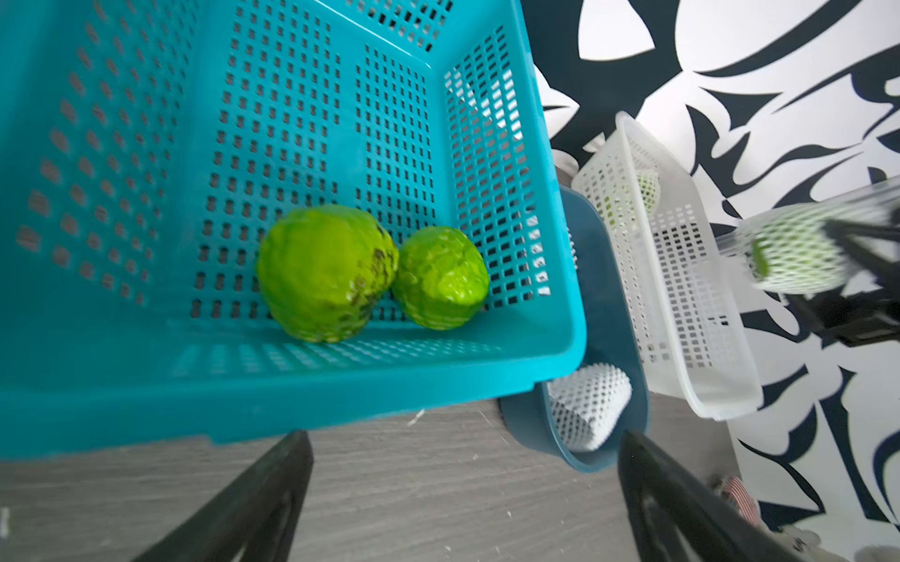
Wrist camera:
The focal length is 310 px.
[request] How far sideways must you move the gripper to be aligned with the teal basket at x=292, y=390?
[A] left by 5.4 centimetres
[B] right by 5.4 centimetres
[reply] A
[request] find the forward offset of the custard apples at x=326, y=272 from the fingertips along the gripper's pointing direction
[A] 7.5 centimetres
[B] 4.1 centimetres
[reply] A
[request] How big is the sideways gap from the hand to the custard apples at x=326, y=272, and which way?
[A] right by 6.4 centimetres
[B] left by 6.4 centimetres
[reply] B
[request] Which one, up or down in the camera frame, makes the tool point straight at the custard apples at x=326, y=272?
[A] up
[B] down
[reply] A
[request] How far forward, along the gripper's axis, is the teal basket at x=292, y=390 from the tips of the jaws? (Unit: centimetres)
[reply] 1.2 centimetres
